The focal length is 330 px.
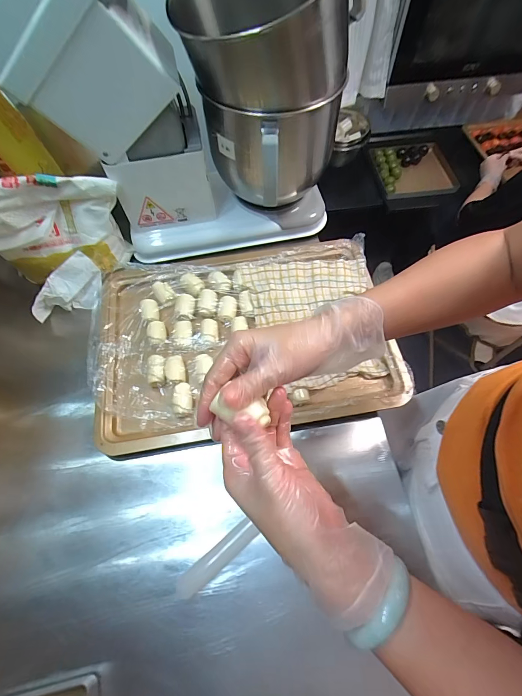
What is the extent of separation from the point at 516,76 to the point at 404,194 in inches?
26.42

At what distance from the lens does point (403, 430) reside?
680 millimetres

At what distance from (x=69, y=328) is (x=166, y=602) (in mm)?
494

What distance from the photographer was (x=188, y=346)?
0.54 metres

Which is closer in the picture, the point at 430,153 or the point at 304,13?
the point at 304,13

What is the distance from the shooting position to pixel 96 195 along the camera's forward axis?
1.788ft

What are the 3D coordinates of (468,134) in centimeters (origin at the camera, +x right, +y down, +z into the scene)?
(95.4, -98.0, 153.2)

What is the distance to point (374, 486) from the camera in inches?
18.70

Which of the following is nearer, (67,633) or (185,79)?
(67,633)

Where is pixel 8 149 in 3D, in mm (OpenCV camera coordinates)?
(-408, -320, 537)

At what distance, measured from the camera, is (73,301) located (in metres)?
0.62

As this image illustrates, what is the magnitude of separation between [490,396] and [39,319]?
0.69 m

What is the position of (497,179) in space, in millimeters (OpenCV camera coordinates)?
(841, -599, 1185)

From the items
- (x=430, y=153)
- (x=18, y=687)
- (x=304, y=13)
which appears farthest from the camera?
(x=430, y=153)

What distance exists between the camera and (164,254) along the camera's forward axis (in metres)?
0.66

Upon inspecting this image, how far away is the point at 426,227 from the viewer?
1.41m

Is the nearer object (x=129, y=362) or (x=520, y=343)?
(x=129, y=362)

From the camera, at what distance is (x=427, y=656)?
0.21m

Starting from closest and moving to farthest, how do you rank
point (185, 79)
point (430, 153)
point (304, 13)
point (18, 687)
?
point (304, 13)
point (18, 687)
point (185, 79)
point (430, 153)

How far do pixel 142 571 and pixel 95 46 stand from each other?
27.55 inches

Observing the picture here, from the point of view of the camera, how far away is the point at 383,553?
237 millimetres

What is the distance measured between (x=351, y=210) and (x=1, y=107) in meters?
1.13

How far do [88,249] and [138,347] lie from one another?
20.7cm
